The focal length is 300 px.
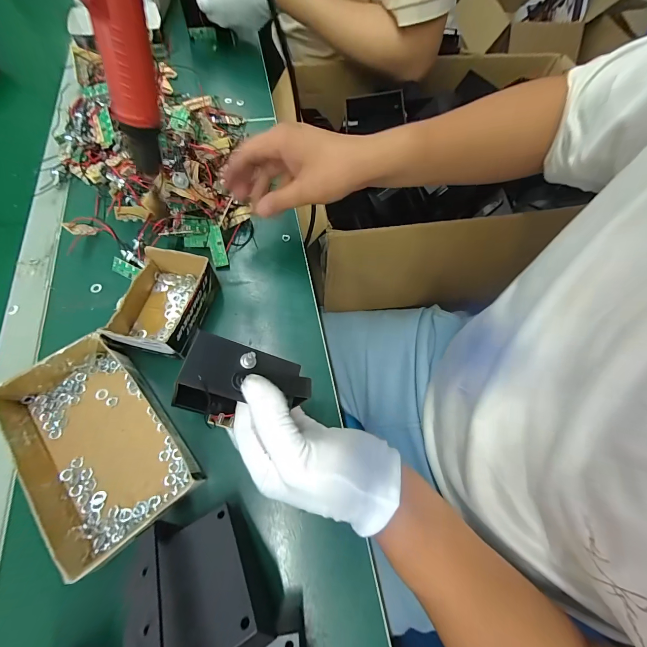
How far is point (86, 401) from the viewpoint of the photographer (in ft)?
0.972

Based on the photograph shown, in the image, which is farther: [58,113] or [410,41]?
[410,41]

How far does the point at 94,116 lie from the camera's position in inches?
15.62

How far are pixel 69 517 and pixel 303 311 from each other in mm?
285

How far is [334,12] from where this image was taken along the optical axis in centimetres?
48.6

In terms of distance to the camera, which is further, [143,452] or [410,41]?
[410,41]

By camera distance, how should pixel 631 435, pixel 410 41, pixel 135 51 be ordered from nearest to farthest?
1. pixel 631 435
2. pixel 135 51
3. pixel 410 41

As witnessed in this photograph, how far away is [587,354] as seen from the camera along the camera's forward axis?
0.727 ft

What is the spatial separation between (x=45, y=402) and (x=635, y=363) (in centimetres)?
47.8

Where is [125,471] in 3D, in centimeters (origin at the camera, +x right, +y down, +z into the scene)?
(-18.1, 13.5, 27.3)

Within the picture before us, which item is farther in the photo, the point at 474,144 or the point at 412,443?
the point at 412,443

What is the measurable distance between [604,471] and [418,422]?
22.9 centimetres

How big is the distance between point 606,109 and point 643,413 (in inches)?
9.85

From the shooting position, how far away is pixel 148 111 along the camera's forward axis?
0.240m

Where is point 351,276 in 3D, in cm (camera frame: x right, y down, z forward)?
(4.5, -7.5, 47.7)

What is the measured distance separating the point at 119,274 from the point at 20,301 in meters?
0.103

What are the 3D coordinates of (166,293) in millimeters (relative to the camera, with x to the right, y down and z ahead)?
(-183, -35, 348)

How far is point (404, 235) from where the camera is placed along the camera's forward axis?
0.412 m

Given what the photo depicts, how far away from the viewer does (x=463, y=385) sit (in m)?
0.342

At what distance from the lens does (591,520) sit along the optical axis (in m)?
0.204

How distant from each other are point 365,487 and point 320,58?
0.768 meters

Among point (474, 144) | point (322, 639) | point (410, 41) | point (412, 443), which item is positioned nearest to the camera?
point (322, 639)

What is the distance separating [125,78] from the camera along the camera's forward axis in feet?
0.722
